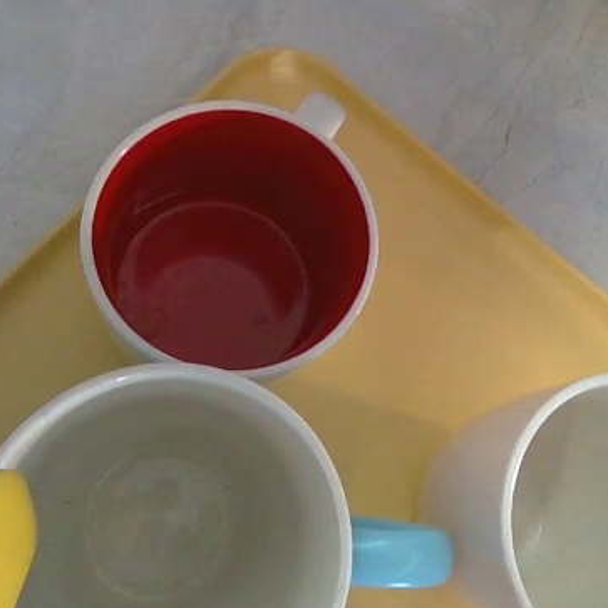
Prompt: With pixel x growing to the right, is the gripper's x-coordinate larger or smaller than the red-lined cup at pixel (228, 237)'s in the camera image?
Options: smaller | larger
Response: larger

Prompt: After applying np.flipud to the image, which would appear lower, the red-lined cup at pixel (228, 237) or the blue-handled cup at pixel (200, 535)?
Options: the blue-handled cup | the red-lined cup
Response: the red-lined cup

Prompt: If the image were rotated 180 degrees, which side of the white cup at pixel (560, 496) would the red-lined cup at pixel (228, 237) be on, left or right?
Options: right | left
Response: right

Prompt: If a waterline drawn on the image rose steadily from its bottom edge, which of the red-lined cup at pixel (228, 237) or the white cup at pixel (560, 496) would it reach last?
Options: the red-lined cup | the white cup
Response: the red-lined cup

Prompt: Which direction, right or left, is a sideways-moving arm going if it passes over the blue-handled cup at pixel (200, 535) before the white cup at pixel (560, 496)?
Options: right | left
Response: right

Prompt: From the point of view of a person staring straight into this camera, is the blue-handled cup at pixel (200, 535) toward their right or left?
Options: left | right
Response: right

